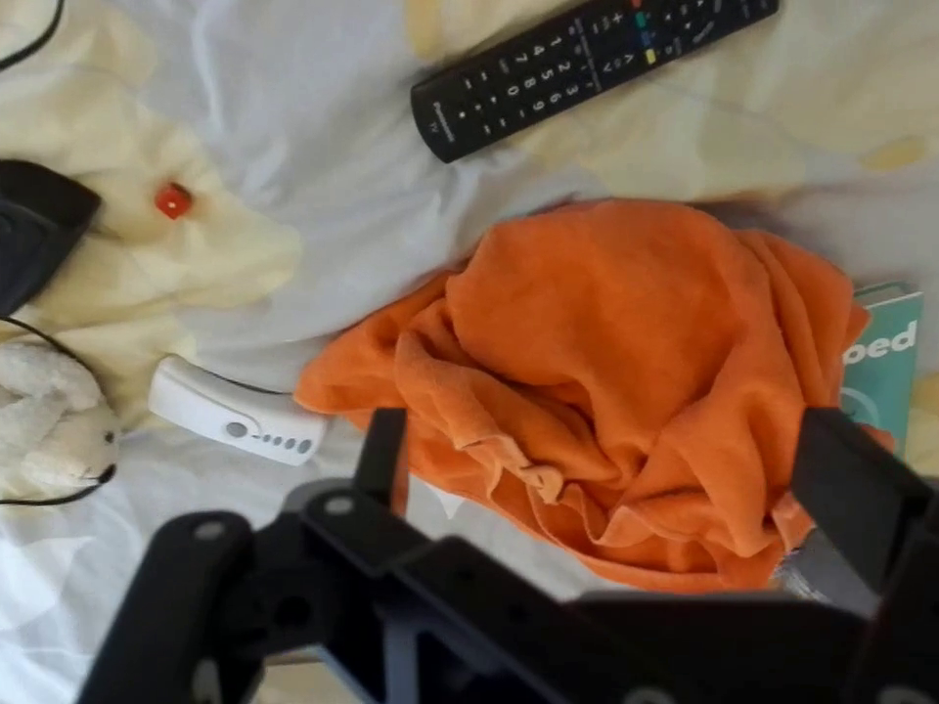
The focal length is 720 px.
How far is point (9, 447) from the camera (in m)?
0.48
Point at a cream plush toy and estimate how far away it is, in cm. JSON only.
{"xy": [5, 433], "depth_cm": 47.9}
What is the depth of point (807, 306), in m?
0.44
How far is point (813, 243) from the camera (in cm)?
49.6
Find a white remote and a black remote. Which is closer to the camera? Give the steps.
White remote: at (256, 421), depth ~ 52.7 cm
Black remote: at (613, 37), depth ~ 40.2 cm
Compare the depths: 40.2 < 52.7
Closer: black remote
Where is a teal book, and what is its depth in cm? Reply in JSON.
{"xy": [878, 360], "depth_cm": 55.1}
